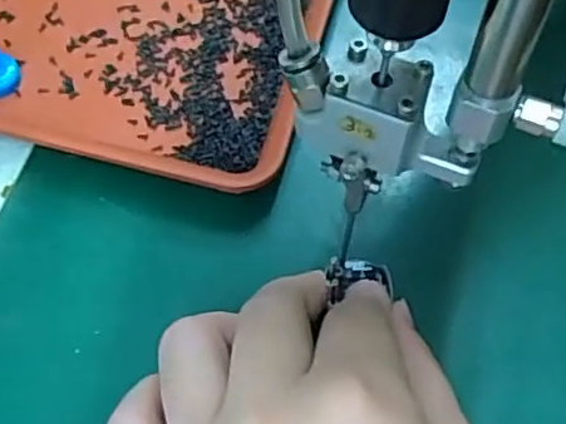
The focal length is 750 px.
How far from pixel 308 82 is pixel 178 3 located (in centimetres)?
16.3

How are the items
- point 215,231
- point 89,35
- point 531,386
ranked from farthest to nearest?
point 89,35 → point 215,231 → point 531,386

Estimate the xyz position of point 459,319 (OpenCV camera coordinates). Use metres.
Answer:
(0.066, 0.040, 0.275)

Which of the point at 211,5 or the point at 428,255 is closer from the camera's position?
the point at 428,255

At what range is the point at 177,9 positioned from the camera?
0.335m

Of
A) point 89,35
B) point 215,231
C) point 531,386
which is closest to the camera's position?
point 531,386

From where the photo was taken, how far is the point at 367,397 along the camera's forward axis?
6.93 inches

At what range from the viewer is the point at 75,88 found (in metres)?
0.314

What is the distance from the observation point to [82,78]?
0.316 metres

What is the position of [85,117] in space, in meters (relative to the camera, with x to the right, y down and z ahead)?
(-0.079, -0.038, 0.305)

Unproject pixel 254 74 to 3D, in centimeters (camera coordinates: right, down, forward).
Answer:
(-1.2, -5.8, 31.9)

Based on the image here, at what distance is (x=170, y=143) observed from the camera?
0.989ft

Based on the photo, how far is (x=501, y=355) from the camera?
0.269m

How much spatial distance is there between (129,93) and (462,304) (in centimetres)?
15.9

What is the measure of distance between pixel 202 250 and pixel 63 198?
0.059 meters

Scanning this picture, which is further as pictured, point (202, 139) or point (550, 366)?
point (202, 139)

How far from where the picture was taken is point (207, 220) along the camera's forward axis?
11.54 inches

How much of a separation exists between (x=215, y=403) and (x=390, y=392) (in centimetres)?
4.8

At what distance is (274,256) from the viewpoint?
11.02 inches

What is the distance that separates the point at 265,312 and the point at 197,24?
0.544ft

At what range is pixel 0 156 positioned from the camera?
29.8 centimetres
